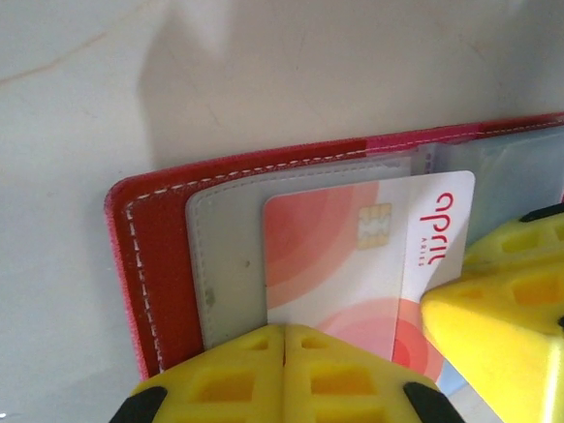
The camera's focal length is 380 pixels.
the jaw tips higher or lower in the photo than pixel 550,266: lower
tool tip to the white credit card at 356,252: 29 mm
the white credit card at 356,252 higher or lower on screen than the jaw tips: higher
